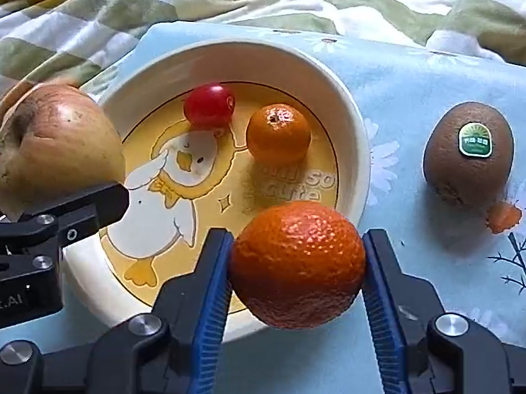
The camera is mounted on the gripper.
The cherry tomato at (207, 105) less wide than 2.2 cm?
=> no
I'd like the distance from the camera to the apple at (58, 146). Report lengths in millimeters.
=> about 163 mm
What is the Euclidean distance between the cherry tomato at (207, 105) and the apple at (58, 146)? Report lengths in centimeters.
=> about 12.3 cm
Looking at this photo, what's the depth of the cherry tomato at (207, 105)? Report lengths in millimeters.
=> about 276 mm
